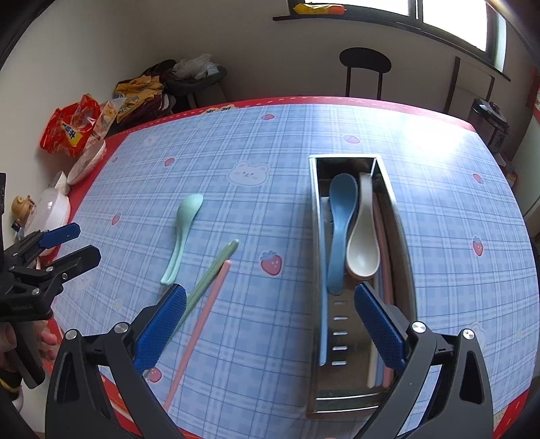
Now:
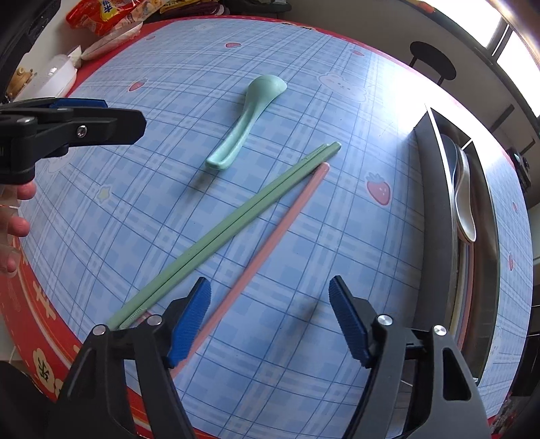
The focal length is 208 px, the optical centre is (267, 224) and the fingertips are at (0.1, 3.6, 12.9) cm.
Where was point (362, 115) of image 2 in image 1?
[261, 198]
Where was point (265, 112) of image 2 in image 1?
[191, 230]
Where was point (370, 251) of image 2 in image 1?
[265, 312]
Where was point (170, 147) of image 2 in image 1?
[145, 271]
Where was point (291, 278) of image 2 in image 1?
[217, 338]
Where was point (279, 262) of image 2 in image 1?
[209, 330]
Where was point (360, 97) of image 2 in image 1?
[261, 178]
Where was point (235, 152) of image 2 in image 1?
[175, 270]
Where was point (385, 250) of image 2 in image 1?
[278, 308]
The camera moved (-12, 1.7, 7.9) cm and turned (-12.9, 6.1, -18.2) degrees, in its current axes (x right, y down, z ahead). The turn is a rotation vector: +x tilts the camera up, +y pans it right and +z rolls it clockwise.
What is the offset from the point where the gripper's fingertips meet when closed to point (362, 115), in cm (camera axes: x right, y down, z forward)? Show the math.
In image 1: (261, 198)
Lens distortion: too large to triangulate
Depth ≈ 18.8 cm
Right of the camera ≈ 10.4 cm
Down from the camera ≈ -11.9 cm
From the fingertips = (right, down, depth) - fingertips = (10.4, -11.9, 18.8) - (0.1, 3.6, 12.9) = (10.3, -15.5, 5.9) cm
Would the fingertips close on that exact spot? no
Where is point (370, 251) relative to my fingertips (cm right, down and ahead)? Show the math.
In image 1: (265, 312)
Lens distortion: too large to triangulate
Depth ≈ 13.8 cm
Right of the camera ≈ 7.4 cm
Down from the camera ≈ 1.9 cm
From the fingertips = (right, down, depth) - fingertips = (7.4, 1.9, 13.8) - (0.1, 3.6, 12.9) = (7.3, -1.7, 0.9) cm
Would the fingertips close on that exact spot? no
